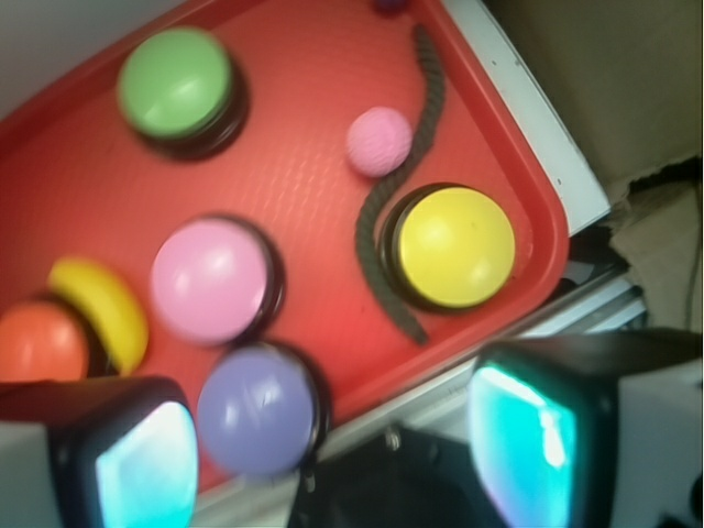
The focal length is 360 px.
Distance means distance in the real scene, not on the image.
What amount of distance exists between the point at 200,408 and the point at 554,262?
243mm

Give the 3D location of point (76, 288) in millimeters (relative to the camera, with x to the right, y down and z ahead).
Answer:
(-171, 13, 231)

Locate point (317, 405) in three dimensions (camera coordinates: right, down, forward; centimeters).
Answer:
(-1.0, 7.9, 21.0)

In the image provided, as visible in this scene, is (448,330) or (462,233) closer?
(462,233)

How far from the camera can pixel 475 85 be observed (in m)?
0.24

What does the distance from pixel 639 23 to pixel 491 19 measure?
4.34 inches

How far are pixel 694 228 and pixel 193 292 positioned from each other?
0.34 m

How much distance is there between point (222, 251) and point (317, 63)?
0.502 feet

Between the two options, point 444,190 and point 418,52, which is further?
point 418,52

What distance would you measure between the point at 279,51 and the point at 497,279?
218 mm

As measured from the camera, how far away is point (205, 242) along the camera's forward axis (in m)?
0.22

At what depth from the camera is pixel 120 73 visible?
25.4 cm

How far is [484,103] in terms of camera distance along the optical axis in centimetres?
23.9

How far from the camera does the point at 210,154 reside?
0.25m

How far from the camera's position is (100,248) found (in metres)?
0.25

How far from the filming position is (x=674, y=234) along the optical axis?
228mm

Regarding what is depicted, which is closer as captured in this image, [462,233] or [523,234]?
[462,233]

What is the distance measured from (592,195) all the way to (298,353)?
0.24 meters

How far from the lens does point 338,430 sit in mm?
239

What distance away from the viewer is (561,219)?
0.23 m

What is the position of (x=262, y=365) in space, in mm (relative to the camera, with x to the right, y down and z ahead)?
(-42, 57, 213)
